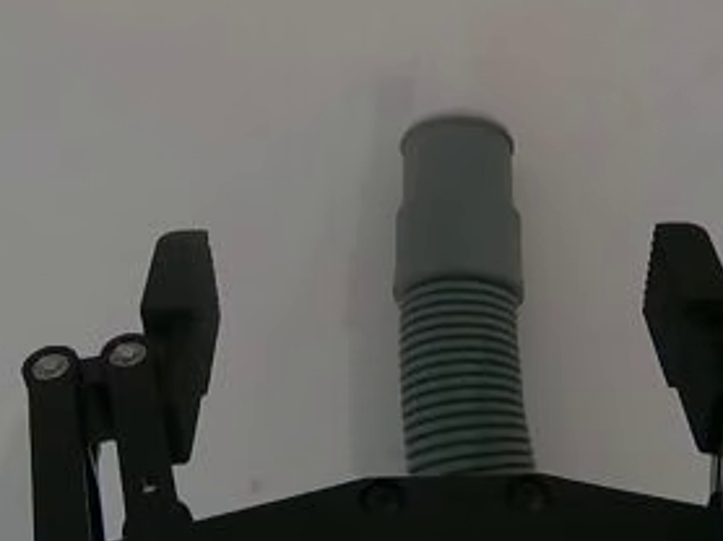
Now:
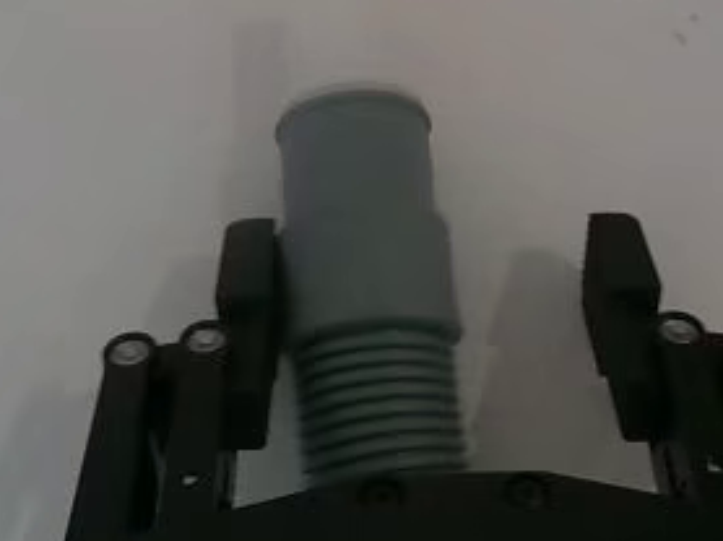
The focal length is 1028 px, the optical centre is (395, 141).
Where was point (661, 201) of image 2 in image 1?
[695, 188]
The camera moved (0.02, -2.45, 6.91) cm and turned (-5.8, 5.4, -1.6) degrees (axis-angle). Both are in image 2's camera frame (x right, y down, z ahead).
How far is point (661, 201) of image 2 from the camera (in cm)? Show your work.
In image 1: (695, 188)
Lens distortion: small
Corrected for the turn = (695, 188) rotated by (5.8, -5.4, 1.6) degrees = (592, 91)
Parallax in y = 91 − 201 = -110 px
Pixels from centre = 91 − 141 = -50 px
Depth = (focal length × move down − pixels from centre × move ahead) ÷ parallax = (1028 × (-2.45) − (-50) × 6.91) ÷ (-110) = (-2518.6 − (-345.5)) ÷ (-110) = -2173.1 ÷ (-110) = 19.8 cm
